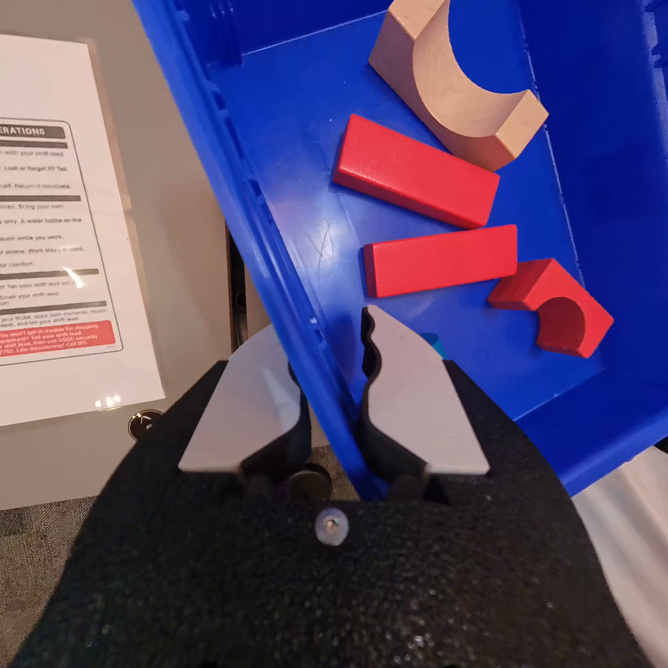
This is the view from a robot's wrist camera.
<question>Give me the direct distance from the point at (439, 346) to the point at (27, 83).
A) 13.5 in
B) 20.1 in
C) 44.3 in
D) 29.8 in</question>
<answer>A</answer>
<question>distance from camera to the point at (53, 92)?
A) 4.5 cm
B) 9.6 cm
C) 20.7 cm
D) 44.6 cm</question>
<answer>C</answer>
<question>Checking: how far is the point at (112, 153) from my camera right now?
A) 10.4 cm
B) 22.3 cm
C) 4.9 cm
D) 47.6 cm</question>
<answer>B</answer>
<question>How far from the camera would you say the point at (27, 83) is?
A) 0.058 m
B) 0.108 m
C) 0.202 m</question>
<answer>C</answer>
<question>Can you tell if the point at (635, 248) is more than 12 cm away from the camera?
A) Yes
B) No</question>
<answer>A</answer>
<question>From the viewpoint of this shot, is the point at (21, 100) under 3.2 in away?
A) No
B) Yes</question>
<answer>A</answer>
